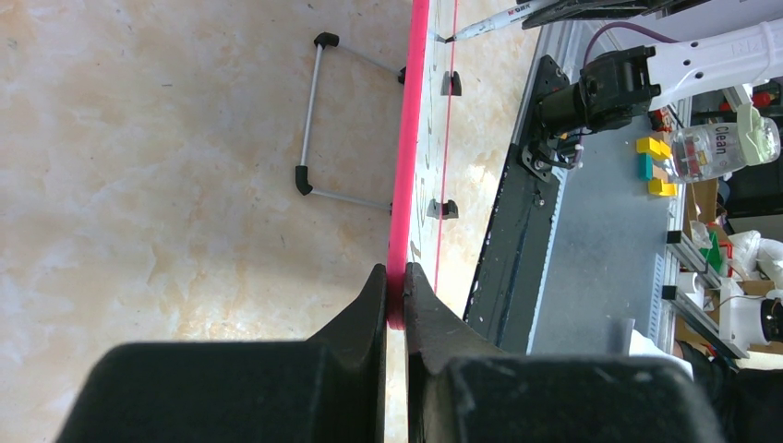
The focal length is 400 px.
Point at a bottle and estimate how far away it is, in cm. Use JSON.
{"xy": [716, 148], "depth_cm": 81.2}
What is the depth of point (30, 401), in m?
0.234
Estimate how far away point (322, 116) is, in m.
0.372
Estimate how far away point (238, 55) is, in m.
0.330
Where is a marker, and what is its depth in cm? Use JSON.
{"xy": [507, 17], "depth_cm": 27.7}
